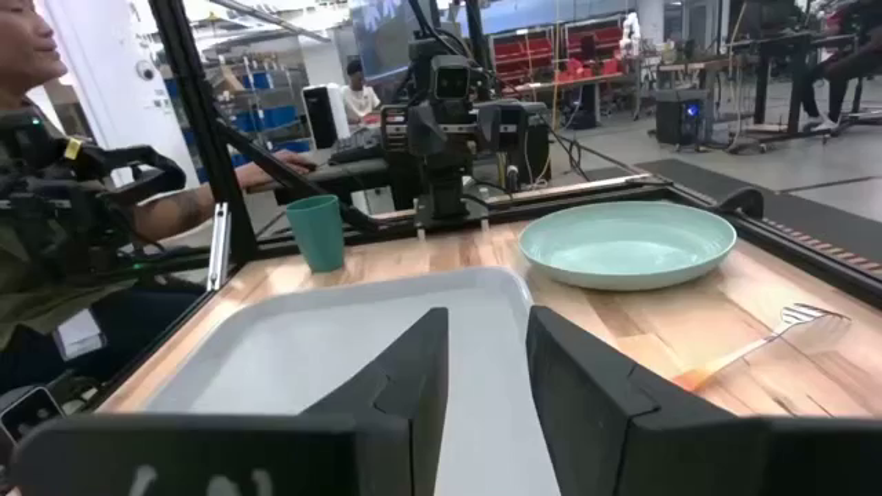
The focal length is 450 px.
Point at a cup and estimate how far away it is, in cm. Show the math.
Pixel: (313, 212)
Endpoints: (295, 238), (342, 230)
Apparent size = √((342 − 295)² + (238 − 230)²) = 48 px
Actual size ≈ 7.4 cm
Distance from the camera = focal length × actual size / apparent size = 450 × 7.4 / 48 = 69.4 cm
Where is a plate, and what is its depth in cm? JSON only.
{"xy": [623, 245], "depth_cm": 62.6}
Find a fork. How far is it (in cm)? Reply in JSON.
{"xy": [801, 314], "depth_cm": 40.7}
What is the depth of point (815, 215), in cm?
313.1
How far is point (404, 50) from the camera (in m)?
1.348
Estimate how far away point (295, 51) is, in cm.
479.4
